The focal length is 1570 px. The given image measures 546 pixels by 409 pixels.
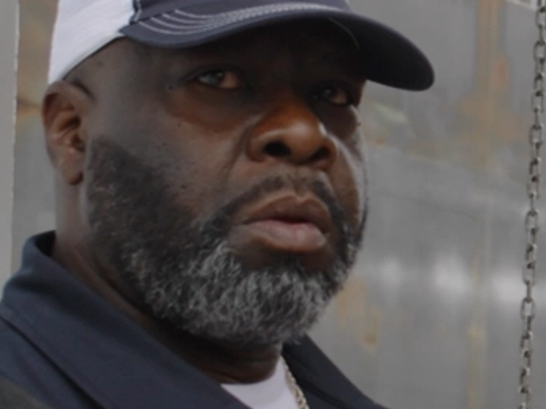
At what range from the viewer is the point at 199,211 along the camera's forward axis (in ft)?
5.07

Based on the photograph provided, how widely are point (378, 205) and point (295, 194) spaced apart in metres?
11.2

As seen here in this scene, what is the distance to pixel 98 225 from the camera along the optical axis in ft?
5.19

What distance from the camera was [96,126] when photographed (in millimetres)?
1605

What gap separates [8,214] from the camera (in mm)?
3277

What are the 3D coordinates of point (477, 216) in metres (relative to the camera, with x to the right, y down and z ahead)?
(1.79, 0.10, 13.68)

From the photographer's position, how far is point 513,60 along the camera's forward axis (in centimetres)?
1505

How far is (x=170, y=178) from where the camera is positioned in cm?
155

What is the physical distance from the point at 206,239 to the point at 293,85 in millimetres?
192

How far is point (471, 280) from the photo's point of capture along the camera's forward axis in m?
13.6

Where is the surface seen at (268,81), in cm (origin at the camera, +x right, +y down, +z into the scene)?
(0, -12, 160)

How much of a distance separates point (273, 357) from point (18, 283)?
0.29 m

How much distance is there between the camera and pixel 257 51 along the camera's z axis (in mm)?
1587

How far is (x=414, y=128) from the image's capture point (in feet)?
44.1

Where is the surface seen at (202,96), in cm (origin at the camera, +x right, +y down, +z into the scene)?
(-7, -11, 156)

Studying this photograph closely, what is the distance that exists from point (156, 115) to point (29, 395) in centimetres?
33

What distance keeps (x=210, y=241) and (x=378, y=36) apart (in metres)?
0.28

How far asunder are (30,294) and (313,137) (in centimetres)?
32
